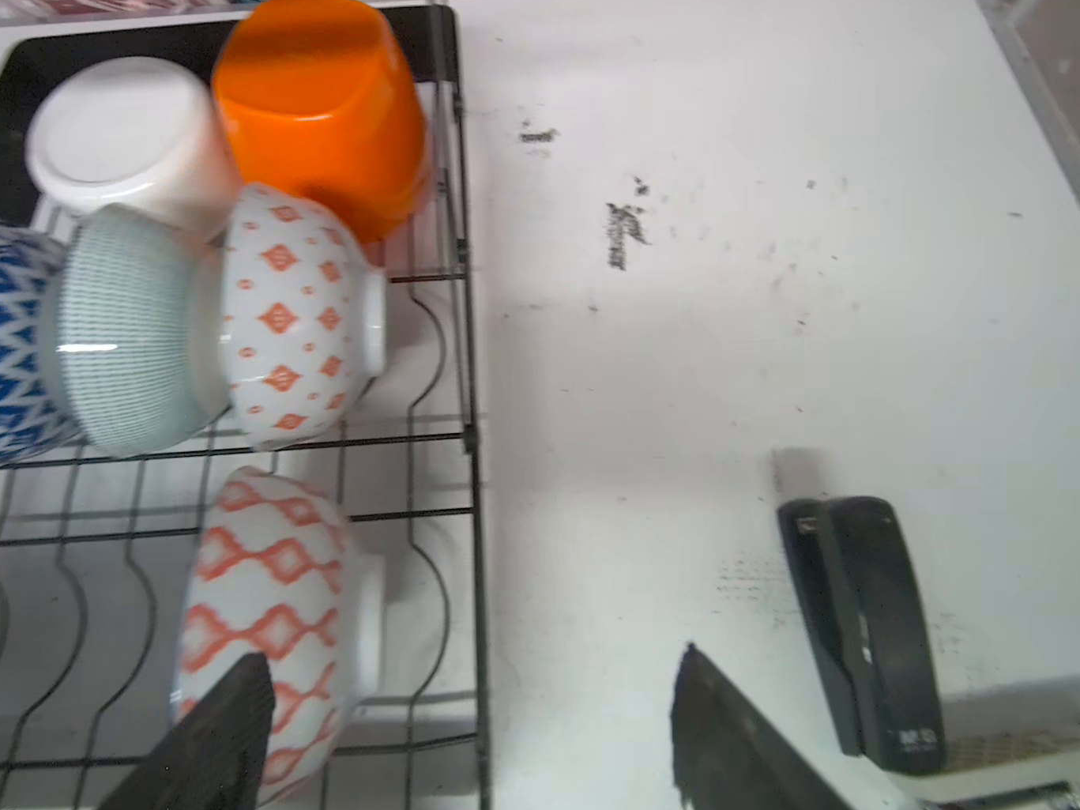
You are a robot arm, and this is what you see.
What's the black stapler at (x=847, y=551)'s width?
Answer: Somewhere near 1.9 in.
How much distance separates the camera from the black stapler at (x=847, y=551)?
Answer: Its depth is about 8.9 in.
Camera distance of the orange bowl at (x=314, y=93)?
Answer: Close to 10.1 in.
